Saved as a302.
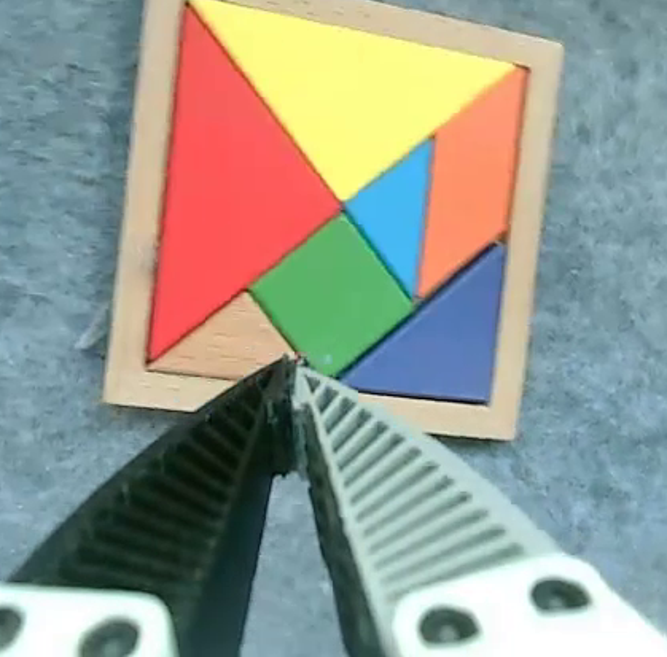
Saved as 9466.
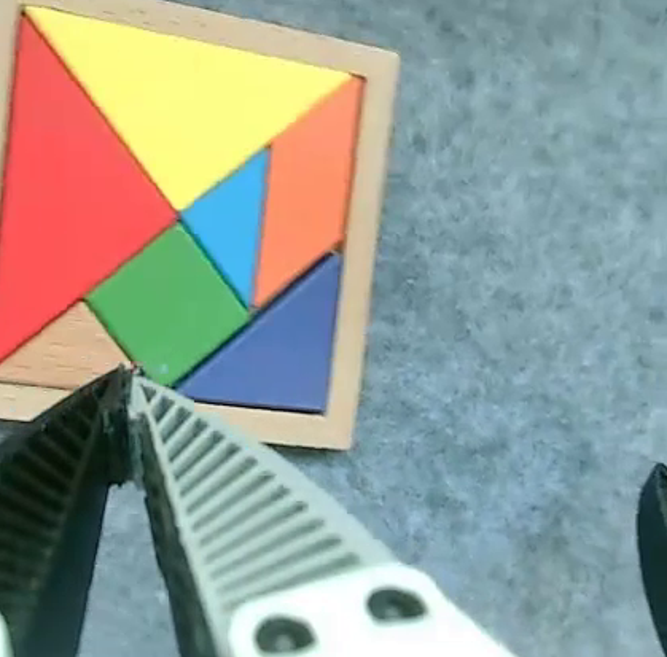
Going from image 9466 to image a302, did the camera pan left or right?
left

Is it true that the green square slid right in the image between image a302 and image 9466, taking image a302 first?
no

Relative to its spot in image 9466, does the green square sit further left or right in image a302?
right

